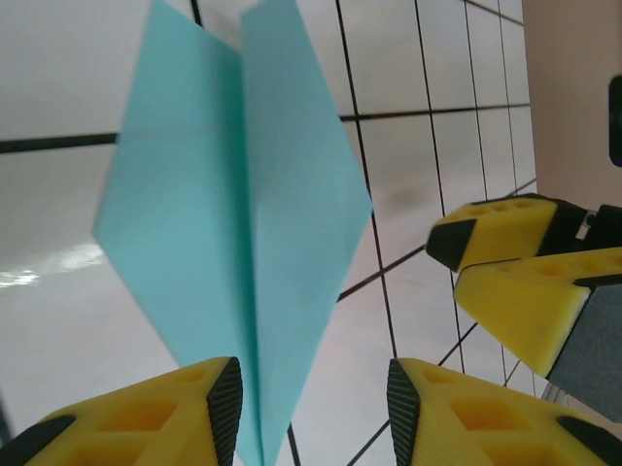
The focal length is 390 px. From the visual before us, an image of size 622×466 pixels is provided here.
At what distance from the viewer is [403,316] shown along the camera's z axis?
27.3 cm

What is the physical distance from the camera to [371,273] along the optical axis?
9.68 inches

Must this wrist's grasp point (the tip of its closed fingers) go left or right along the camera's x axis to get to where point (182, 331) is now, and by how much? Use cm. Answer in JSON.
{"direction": "left", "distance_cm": 5.2}

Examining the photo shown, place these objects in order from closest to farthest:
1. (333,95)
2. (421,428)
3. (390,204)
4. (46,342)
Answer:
(421,428) < (46,342) < (333,95) < (390,204)

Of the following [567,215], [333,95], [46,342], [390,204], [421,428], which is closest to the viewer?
[421,428]

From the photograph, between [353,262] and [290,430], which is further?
[353,262]

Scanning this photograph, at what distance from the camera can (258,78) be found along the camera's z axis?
180 millimetres

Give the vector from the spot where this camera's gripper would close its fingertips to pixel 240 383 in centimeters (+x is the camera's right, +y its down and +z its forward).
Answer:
(-1.8, 0.3, 0.1)

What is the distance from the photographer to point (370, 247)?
245mm

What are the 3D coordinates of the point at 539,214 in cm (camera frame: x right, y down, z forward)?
(11.0, -1.0, 18.2)

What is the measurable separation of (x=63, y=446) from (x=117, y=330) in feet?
0.283

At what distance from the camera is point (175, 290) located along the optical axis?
0.497 feet

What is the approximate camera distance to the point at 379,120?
0.254m

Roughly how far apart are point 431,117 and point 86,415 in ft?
1.000

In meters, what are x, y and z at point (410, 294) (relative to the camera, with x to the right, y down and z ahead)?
(0.074, 0.043, 0.280)

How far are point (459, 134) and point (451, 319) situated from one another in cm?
16.4

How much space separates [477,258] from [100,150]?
17.1cm

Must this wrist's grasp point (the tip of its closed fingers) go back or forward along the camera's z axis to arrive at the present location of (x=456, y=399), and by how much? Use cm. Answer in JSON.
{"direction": "back", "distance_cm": 2.5}

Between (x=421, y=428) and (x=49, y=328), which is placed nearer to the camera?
(x=421, y=428)

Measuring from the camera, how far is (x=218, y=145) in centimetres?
16.6

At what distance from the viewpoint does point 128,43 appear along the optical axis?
0.139 meters

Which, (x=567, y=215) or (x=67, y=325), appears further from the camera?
(x=567, y=215)

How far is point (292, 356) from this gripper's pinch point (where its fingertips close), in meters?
0.105

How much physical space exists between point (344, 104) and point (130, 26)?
0.405 feet

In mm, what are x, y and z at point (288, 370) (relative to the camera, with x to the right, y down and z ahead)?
(-11, 68, 193)

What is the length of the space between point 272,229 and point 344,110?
91 mm

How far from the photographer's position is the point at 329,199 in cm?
21.6
